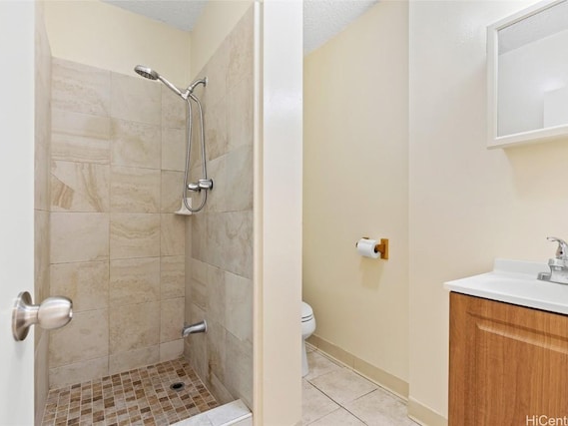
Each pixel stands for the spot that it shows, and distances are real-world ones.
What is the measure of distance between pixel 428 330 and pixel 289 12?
1.64 metres

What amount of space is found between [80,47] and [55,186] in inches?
34.0

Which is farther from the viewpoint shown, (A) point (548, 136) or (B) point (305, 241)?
(B) point (305, 241)

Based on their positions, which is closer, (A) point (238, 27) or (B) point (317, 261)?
(A) point (238, 27)

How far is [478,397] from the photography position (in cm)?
97

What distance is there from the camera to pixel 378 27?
1843 mm

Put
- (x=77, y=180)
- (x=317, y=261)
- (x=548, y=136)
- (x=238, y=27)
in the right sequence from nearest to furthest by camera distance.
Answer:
(x=548, y=136) < (x=238, y=27) < (x=77, y=180) < (x=317, y=261)

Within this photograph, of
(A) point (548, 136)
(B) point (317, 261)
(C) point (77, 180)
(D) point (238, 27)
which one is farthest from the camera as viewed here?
(B) point (317, 261)

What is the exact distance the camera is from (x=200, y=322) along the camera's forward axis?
1774 millimetres

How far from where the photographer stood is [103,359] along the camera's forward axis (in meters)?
1.83

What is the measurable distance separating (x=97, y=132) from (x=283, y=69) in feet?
4.22

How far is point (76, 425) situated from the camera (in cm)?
143

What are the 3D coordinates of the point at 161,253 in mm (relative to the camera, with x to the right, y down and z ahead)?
(-838, 280, 2035)

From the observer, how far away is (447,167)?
4.64 feet

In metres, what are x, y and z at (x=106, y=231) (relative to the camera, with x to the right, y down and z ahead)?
(-1.11, 0.12, 1.87)

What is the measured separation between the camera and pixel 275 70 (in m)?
1.24

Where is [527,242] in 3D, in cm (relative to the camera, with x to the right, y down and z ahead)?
(97, 12, 116)

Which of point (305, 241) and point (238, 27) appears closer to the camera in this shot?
point (238, 27)

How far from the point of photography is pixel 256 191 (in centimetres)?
122

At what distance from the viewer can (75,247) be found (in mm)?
1772

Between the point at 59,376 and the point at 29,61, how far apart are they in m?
1.92

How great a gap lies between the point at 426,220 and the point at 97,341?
2038 millimetres

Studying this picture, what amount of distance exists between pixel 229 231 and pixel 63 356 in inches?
50.7
